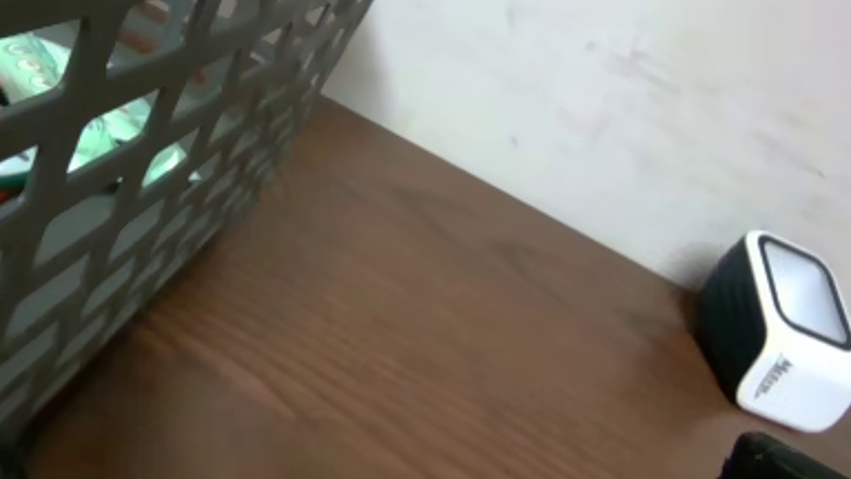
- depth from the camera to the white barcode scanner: 0.475 metres.
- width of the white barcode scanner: 0.105 metres.
